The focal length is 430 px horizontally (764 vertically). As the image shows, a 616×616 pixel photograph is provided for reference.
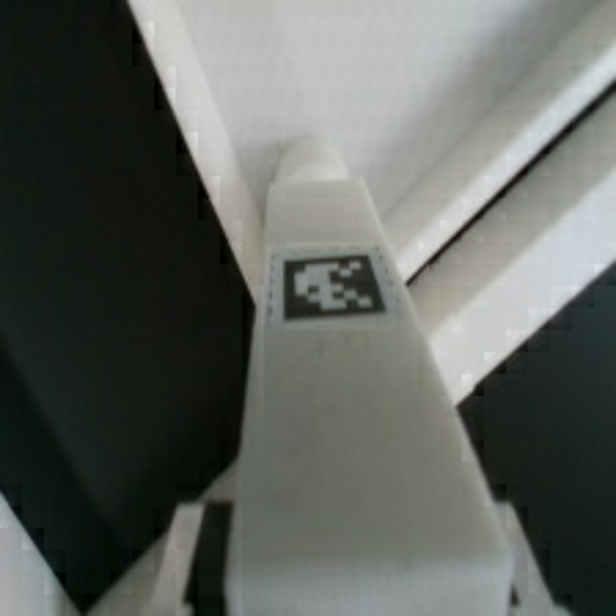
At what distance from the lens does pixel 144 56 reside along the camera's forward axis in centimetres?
16.3

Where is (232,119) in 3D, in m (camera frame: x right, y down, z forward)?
(-0.031, -0.040, 0.169)

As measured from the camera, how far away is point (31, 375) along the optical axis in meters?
0.191

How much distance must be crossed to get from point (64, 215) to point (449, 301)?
151mm

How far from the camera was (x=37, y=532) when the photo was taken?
211 millimetres

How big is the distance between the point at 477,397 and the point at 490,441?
1.7cm

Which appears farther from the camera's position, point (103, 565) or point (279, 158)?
point (103, 565)

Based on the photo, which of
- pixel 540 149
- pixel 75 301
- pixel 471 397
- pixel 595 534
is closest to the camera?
pixel 540 149

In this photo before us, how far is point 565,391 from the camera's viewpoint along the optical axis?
0.207 meters

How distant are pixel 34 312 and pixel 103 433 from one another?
1.62 inches

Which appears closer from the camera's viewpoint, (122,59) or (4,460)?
(122,59)

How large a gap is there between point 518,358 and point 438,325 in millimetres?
72

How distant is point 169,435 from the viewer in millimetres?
202

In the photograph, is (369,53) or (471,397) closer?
(369,53)

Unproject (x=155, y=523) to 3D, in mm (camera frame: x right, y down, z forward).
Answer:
(-77, 61, 213)

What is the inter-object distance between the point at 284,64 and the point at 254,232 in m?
0.038

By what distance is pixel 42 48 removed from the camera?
0.528 ft

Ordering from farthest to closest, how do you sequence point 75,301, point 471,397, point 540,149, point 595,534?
point 595,534 → point 471,397 → point 75,301 → point 540,149

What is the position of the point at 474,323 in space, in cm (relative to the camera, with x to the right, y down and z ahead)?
(5.6, 0.4, 15.2)

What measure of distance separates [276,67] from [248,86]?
0.037ft

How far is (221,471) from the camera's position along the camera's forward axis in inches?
8.18

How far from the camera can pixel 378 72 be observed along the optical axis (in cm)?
16.8

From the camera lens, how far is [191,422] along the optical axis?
0.201 metres
